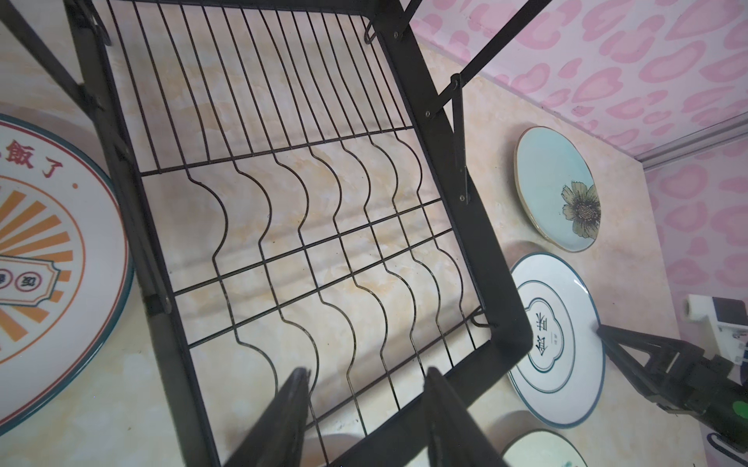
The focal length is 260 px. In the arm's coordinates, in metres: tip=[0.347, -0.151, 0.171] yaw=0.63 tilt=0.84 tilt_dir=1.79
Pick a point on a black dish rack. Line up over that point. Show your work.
Black dish rack: at (475, 242)
Spot straight below the gripper: (294, 342)
Gap right in the picture ~ 0.180 m
Gap up in the picture ~ 0.093 m
Picture right, in the arm's axes = (cos(yaw), sin(yaw)) = (cos(0.63), sin(0.63)) = (0.808, 0.589)
Picture up, in the arm's axes = (-sin(yaw), cos(yaw)) = (-0.589, 0.808)
Move = gap right * picture right + gap up * picture up = 0.180 * (0.808, 0.589) + 0.093 * (-0.589, 0.808) = (0.091, 0.181) m
Target = tip + move = (0.347, -0.151) + (0.091, 0.181) = (0.438, 0.030) m
Length of the move = sqrt(0.091**2 + 0.181**2) = 0.203 m
Already lined up (within 0.02 m)? 0.203 >= 0.02, so no
